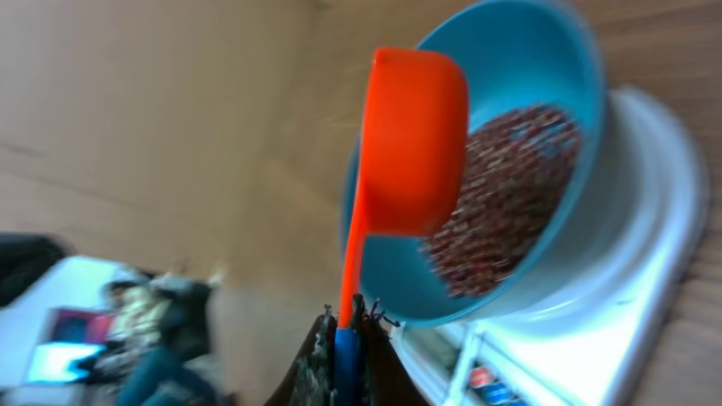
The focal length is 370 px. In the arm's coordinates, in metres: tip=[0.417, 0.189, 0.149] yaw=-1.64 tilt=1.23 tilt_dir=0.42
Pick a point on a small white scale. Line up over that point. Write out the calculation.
Small white scale: at (565, 349)
Where the gripper would land: (600, 375)
Error right in the picture: about -0.012 m
Error up in the picture: about 0.013 m
Picture right, in the arm's axes = (cos(yaw), sin(yaw)) = (cos(-1.64), sin(-1.64)) = (-0.069, -0.998)
Picture up, in the arm's axes = (-sin(yaw), cos(yaw)) = (0.998, -0.069)
Move = error right * picture right + error up * picture up = -0.012 * (-0.069, -0.998) + 0.013 * (0.998, -0.069) = (0.014, 0.011) m
Target = tip + move = (0.417, 0.189) + (0.014, 0.011) = (0.431, 0.200) m
Length of the move = sqrt(0.014^2 + 0.011^2) = 0.018 m
Lined up already (within 0.02 m)? 0.018 < 0.02, so yes
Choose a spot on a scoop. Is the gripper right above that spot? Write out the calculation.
Scoop: at (414, 129)
Where the gripper would land: (600, 375)
Error right in the picture: about 0.030 m, ignoring height (the point only appears left of the landing spot because of the viewpoint)
Error up in the picture: about 0.048 m
Picture right, in the arm's axes = (cos(yaw), sin(yaw)) = (cos(-1.64), sin(-1.64)) = (-0.069, -0.998)
Picture up, in the arm's axes = (-sin(yaw), cos(yaw)) = (0.998, -0.069)
Move = error right * picture right + error up * picture up = 0.030 * (-0.069, -0.998) + 0.048 * (0.998, -0.069) = (0.046, -0.033) m
Target = tip + move = (0.417, 0.189) + (0.046, -0.033) = (0.463, 0.156) m
Length of the move = sqrt(0.046^2 + (-0.033)^2) = 0.057 m
Lined up (within 0.02 m)? 0.057 >= 0.02, so no
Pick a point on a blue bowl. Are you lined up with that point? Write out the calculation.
Blue bowl: at (520, 44)
Where the gripper would land: (600, 375)
Error right in the picture: about 0.035 m, ignoring height (the point only appears left of the landing spot because of the viewpoint)
Error up in the picture: about 0.152 m
Picture right, in the arm's axes = (cos(yaw), sin(yaw)) = (cos(-1.64), sin(-1.64)) = (-0.069, -0.998)
Picture up, in the arm's axes = (-sin(yaw), cos(yaw)) = (0.998, -0.069)
Move = error right * picture right + error up * picture up = 0.035 * (-0.069, -0.998) + 0.152 * (0.998, -0.069) = (0.149, -0.045) m
Target = tip + move = (0.417, 0.189) + (0.149, -0.045) = (0.566, 0.144) m
Length of the move = sqrt(0.149^2 + (-0.045)^2) = 0.156 m
Lined up (within 0.02 m)? 0.156 >= 0.02, so no
